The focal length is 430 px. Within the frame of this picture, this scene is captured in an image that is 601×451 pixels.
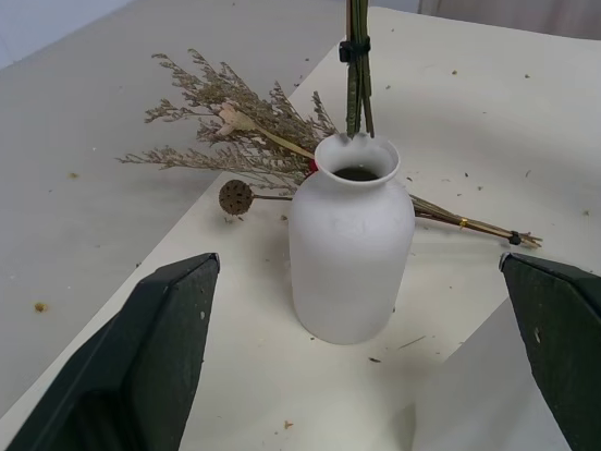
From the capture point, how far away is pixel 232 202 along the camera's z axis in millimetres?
315

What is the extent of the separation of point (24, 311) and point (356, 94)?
28.1 cm

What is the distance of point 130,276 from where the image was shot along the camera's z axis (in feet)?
1.101

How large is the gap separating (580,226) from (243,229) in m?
0.295

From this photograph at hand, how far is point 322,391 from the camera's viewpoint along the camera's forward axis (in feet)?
0.873

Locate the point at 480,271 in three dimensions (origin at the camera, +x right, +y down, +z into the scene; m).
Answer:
(0.141, 0.036, 0.329)

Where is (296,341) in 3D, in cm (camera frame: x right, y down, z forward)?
(-0.2, 7.9, 29.1)

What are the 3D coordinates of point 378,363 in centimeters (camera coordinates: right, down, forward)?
(5.1, 9.1, 27.8)

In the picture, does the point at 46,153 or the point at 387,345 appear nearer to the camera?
the point at 387,345

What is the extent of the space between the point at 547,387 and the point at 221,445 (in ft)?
0.696

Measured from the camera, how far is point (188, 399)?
8.2 centimetres

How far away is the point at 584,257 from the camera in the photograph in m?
0.338

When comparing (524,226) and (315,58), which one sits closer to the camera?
(524,226)

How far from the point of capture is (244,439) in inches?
9.76

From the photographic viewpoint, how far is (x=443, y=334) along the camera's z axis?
29.1 cm

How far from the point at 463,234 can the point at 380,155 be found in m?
0.166

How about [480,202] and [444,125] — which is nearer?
[480,202]

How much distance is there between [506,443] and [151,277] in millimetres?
160

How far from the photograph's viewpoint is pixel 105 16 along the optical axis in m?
0.719

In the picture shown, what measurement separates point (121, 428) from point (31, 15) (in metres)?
0.717

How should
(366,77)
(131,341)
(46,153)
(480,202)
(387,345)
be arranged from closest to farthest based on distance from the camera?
1. (131,341)
2. (366,77)
3. (387,345)
4. (480,202)
5. (46,153)

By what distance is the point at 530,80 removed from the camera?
0.553 metres

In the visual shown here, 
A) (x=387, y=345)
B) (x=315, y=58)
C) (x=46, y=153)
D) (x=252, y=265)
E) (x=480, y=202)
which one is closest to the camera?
(x=387, y=345)
